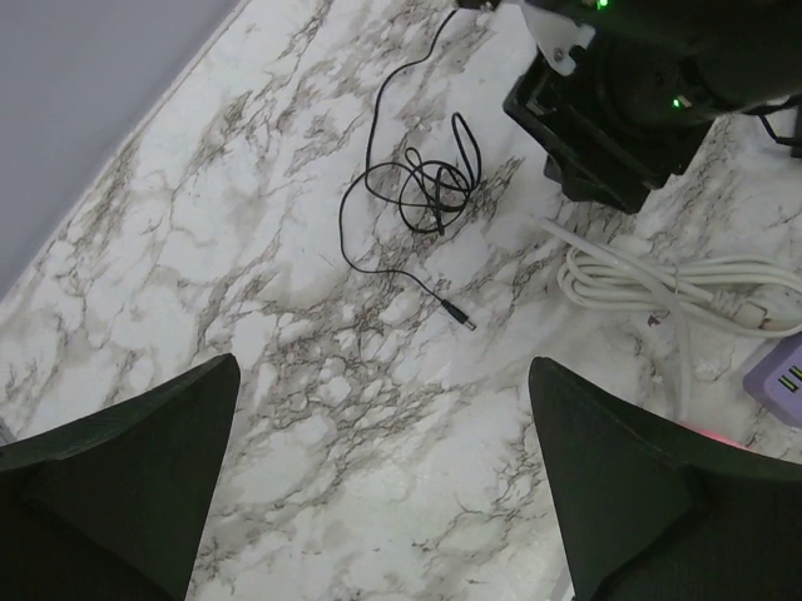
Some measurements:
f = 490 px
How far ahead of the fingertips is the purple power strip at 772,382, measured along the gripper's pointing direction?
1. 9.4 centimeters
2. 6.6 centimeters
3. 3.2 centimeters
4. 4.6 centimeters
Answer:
1
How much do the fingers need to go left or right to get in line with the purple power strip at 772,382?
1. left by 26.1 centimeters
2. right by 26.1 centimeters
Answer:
2
